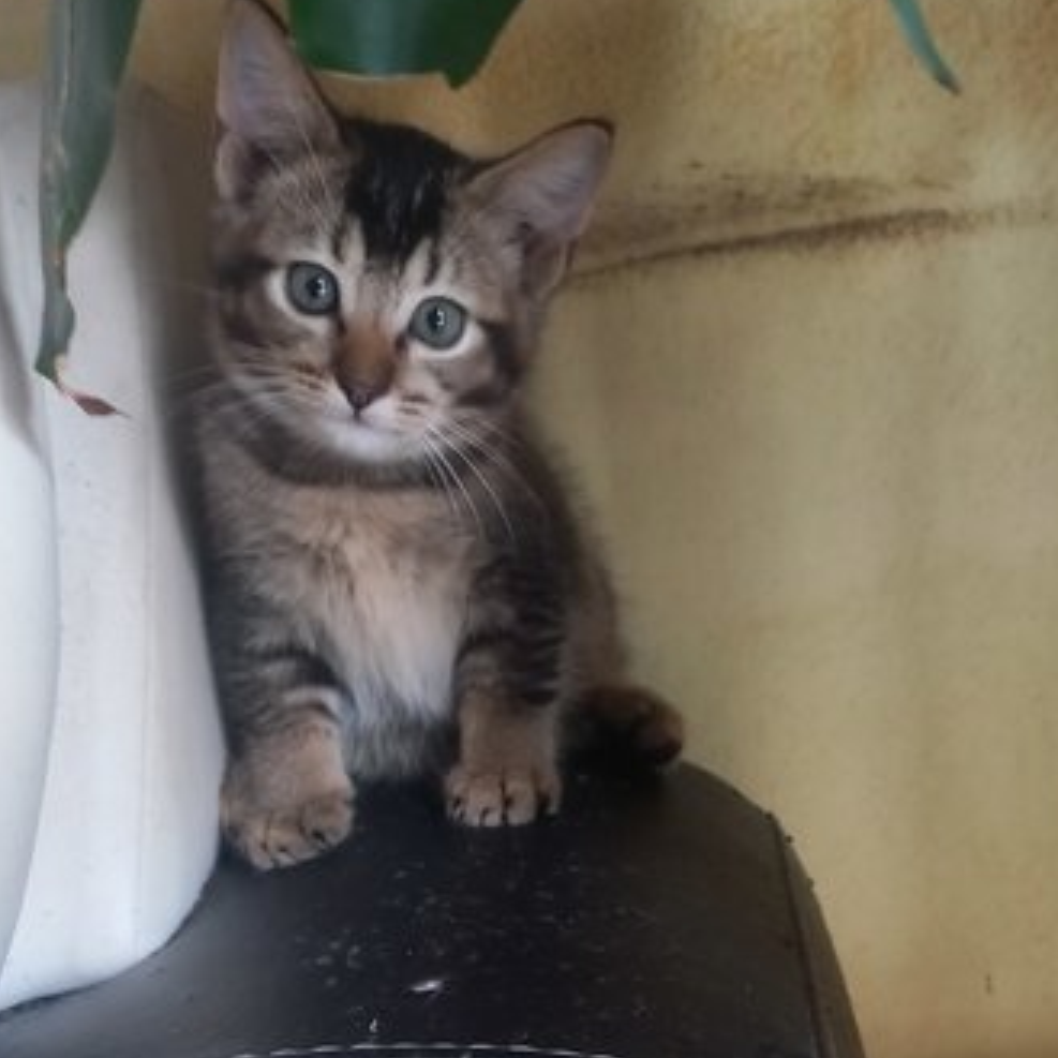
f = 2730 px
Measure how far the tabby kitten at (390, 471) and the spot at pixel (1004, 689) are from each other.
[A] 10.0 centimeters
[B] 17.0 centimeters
[B]
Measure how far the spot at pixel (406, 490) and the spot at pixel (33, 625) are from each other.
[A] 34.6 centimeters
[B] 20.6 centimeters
[B]
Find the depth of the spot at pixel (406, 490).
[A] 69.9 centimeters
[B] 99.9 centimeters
[A]
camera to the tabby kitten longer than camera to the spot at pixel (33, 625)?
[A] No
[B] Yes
[B]
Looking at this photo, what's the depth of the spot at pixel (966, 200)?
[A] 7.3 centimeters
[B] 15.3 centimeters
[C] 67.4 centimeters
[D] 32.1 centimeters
[C]
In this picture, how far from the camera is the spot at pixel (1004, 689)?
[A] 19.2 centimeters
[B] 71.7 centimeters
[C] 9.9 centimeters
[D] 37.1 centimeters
[B]
